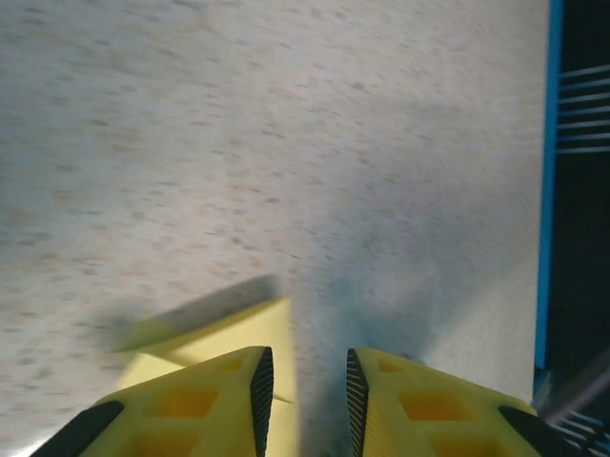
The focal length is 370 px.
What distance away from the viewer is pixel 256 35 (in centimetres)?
16.8

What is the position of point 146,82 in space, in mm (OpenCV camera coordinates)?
(-58, -54, 136)

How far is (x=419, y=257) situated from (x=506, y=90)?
23.0 cm

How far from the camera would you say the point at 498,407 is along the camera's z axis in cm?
6.1

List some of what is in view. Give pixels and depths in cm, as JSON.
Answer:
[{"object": "paper", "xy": [238, 333], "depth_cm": 16.5}]

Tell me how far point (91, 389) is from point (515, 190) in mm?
451

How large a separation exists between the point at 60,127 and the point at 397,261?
0.21 m

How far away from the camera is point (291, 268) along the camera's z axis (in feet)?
0.64

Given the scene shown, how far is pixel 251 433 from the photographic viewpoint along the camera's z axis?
0.219 ft

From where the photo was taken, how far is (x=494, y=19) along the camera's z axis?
0.35m

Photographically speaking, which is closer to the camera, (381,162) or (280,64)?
(280,64)

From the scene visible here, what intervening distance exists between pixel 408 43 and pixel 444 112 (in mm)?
69

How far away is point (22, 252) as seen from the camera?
0.375 feet

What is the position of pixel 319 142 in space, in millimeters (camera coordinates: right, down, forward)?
(8, -46, 201)

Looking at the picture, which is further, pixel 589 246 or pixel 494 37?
pixel 589 246

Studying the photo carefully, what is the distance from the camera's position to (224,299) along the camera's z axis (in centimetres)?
16.7

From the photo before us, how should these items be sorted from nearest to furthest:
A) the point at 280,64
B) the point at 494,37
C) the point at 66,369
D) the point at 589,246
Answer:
the point at 66,369
the point at 280,64
the point at 494,37
the point at 589,246

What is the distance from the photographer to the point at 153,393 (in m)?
0.07
